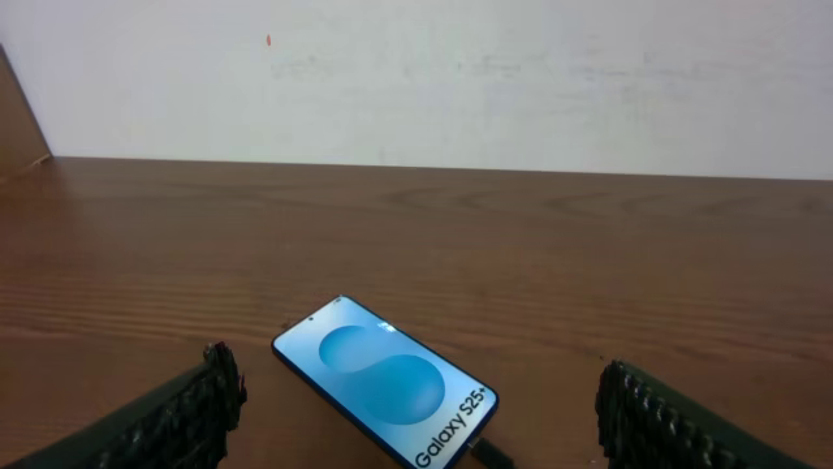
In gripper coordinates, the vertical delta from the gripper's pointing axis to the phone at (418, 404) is 0.143 m down.
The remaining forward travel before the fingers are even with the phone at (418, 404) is 0.123 m.
